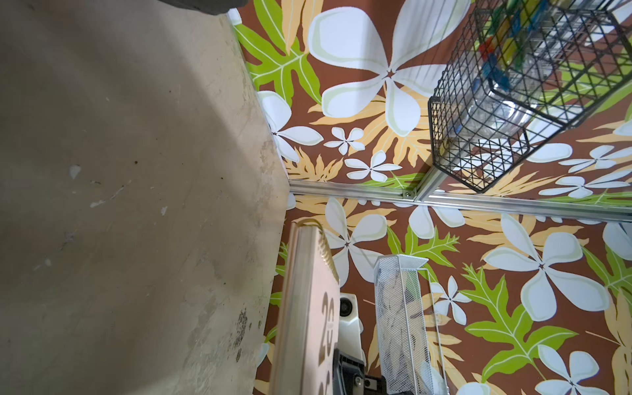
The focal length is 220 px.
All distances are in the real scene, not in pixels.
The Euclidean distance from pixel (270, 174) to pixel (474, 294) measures 24 inches.
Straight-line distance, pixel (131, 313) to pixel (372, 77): 18 inches.
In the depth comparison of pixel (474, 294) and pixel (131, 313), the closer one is pixel (131, 313).
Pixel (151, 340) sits 9 inches from the camera.
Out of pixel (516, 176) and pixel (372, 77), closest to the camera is pixel (372, 77).
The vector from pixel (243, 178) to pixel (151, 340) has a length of 9 inches.
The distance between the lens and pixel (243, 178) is 15 inches.
